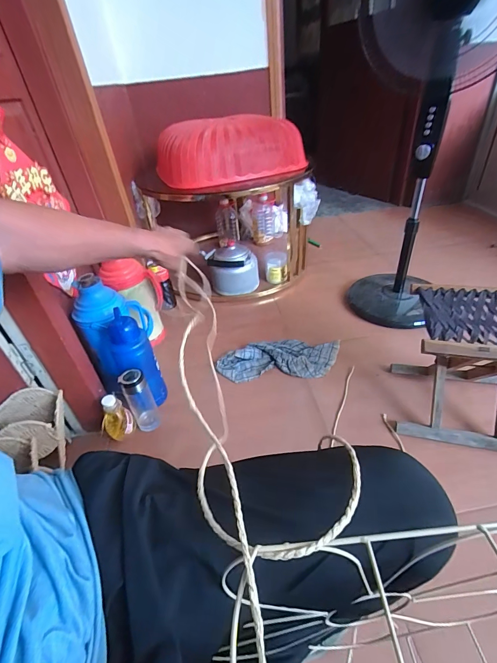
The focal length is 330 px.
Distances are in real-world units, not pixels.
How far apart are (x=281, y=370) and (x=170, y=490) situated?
75.6cm

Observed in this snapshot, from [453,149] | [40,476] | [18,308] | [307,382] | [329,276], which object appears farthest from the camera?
[453,149]

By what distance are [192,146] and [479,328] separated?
1005mm

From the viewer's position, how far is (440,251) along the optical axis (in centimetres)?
157.6

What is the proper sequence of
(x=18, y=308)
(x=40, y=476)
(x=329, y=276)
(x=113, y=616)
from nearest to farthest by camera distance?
(x=113, y=616)
(x=40, y=476)
(x=18, y=308)
(x=329, y=276)

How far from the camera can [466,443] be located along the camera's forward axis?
0.777 m

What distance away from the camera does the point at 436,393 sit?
2.641 ft

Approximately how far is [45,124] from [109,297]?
53.4cm

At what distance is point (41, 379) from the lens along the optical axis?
798 mm

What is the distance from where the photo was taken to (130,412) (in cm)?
88.6

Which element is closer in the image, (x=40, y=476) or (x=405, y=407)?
(x=40, y=476)

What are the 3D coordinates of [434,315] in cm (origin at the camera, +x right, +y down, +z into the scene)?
(42.2, -3.6, 73.9)

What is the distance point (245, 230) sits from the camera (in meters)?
1.847

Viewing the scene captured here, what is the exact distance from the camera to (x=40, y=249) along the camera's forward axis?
16.51 inches

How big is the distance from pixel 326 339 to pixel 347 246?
2.694ft

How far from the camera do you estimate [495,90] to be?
5.438ft

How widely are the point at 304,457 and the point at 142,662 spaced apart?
0.660 ft

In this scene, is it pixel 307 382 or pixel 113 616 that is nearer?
pixel 113 616

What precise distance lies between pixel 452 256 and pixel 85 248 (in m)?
1.647

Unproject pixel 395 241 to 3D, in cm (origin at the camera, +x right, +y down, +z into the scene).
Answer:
(76.3, -46.6, 169.7)

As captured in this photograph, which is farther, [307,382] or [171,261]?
[307,382]

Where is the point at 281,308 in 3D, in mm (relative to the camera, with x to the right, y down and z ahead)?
(137, -95, 1347)

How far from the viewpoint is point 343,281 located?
1460 millimetres
